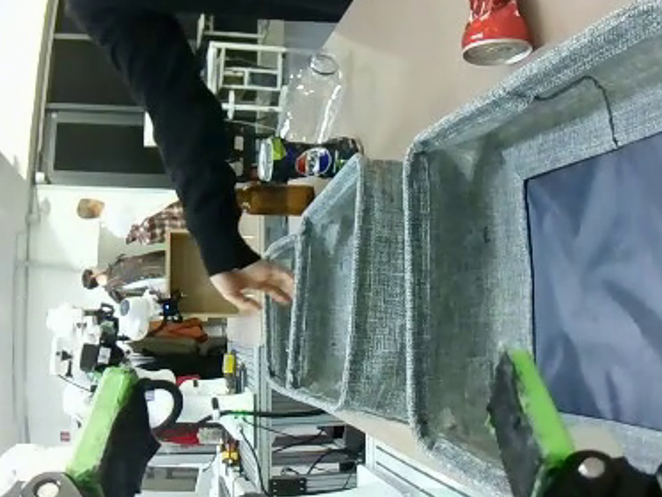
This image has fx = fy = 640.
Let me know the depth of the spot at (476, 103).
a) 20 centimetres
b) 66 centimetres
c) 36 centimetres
c) 36 centimetres
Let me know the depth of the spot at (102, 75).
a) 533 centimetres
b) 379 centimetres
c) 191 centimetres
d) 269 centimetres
a) 533 centimetres
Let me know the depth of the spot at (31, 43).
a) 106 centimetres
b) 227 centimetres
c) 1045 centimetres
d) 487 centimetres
d) 487 centimetres
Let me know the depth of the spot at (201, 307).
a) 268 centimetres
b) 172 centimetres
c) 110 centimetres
a) 268 centimetres
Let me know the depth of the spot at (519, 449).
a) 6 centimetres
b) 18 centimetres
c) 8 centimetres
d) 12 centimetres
d) 12 centimetres
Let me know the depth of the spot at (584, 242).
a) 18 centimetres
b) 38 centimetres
b) 38 centimetres
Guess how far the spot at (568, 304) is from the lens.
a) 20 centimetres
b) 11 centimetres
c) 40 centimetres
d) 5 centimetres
c) 40 centimetres
